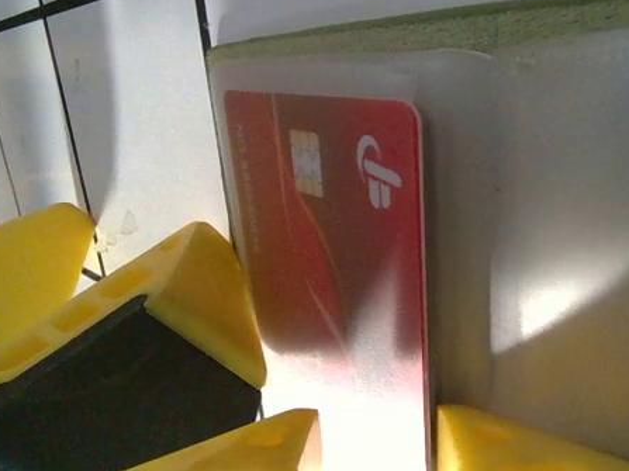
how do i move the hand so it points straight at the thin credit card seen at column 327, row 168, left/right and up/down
left 0.8 centimetres and up 3.8 centimetres
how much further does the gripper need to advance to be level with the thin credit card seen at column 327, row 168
2.6 centimetres
